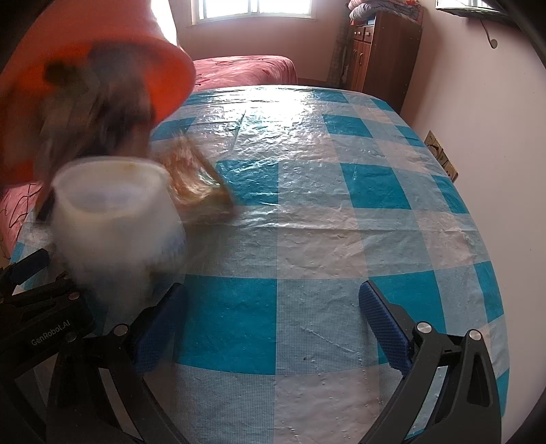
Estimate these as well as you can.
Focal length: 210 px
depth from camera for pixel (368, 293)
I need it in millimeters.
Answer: The depth is 97 millimeters.
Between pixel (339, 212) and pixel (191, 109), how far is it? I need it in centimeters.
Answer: About 27.0 centimeters, straight-line.
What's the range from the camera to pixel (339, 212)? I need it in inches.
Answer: About 5.9 inches from the camera.
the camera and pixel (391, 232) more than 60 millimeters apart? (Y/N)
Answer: Y
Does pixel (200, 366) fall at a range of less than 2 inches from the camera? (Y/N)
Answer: N
